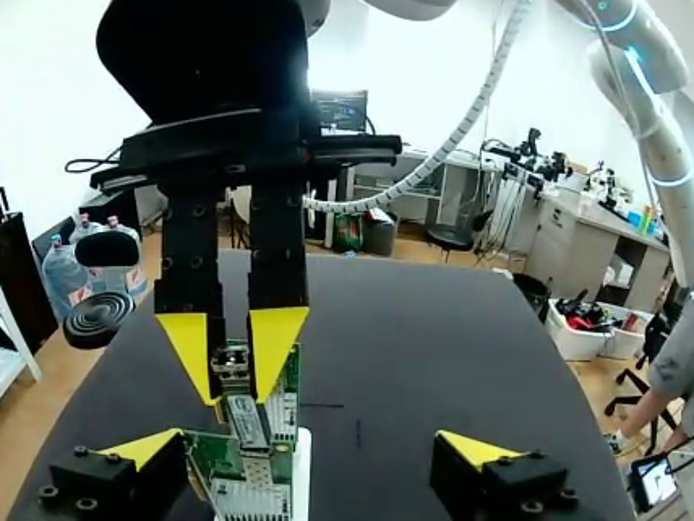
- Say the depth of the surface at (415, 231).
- Approx. 300.0 cm
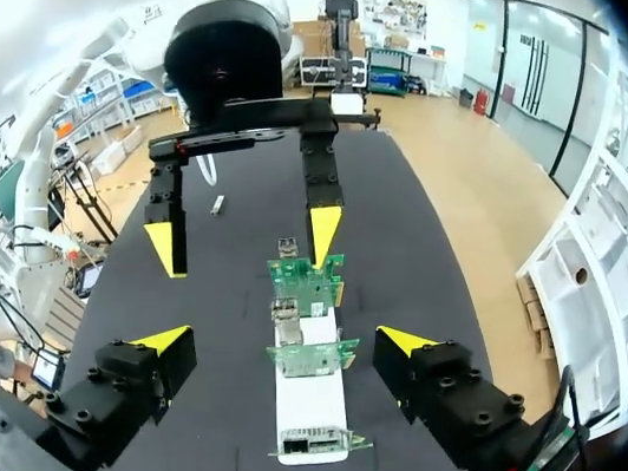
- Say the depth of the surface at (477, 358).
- Approx. 26.0 cm
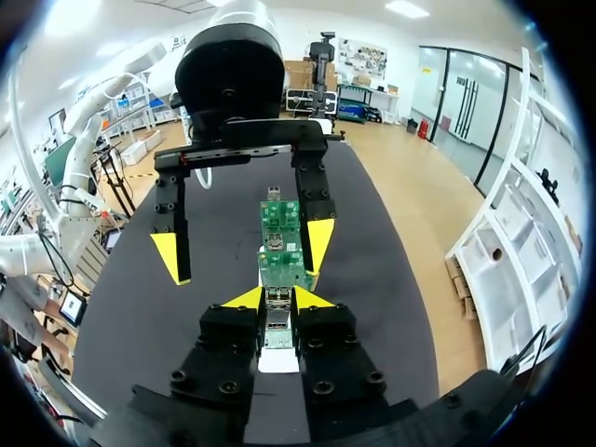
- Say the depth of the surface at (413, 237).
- Approx. 133.7 cm
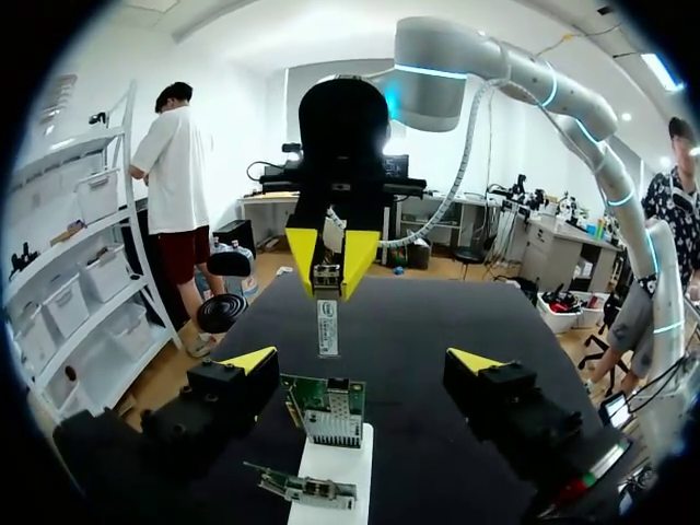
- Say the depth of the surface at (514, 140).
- Approx. 213.7 cm
